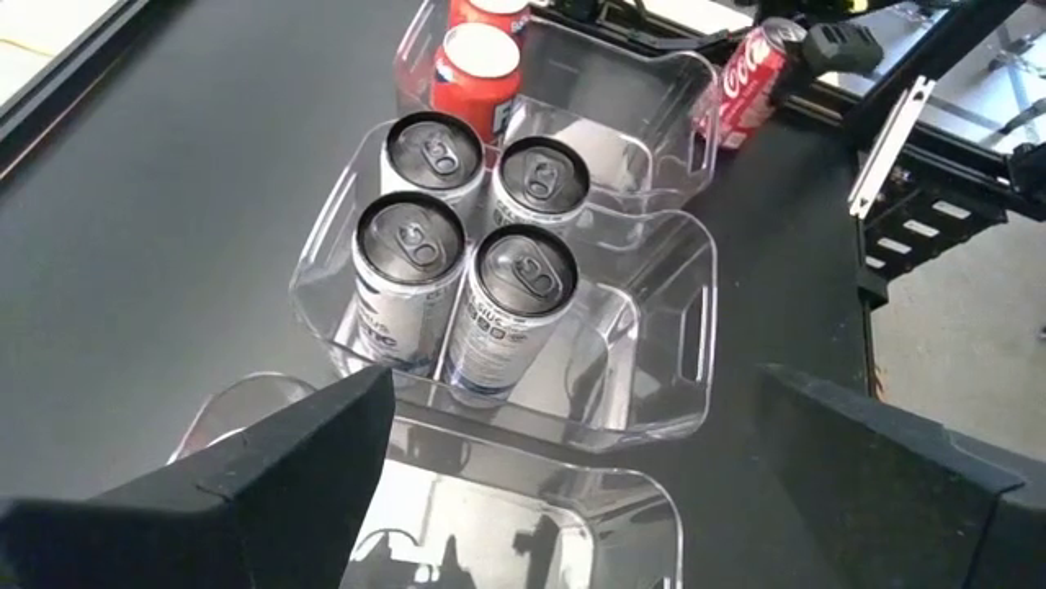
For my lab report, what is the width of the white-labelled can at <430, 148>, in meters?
0.055m
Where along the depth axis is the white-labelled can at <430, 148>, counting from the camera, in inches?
11.3in
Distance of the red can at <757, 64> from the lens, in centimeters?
49.1cm
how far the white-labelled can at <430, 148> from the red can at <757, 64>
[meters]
0.363m
